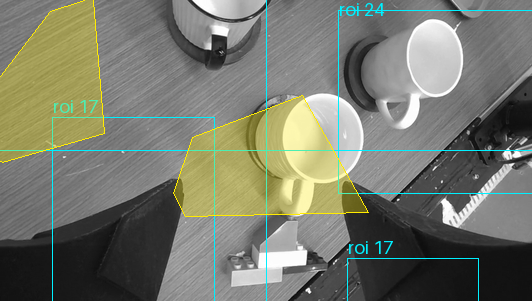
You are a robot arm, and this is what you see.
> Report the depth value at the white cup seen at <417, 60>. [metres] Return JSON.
{"value_m": 0.355}
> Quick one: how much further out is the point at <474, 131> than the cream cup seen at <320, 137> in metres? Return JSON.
{"value_m": 0.118}
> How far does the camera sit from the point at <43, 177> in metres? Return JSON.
{"value_m": 0.277}
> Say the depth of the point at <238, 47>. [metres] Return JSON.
{"value_m": 0.323}
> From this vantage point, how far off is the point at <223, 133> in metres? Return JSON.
{"value_m": 0.334}
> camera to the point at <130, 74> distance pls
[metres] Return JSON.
{"value_m": 0.299}
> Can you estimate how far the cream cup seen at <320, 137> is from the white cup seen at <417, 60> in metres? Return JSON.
{"value_m": 0.166}
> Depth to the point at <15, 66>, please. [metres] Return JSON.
{"value_m": 0.266}
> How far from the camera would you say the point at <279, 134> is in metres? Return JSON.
{"value_m": 0.264}
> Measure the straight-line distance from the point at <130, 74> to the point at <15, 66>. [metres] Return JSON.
{"value_m": 0.104}
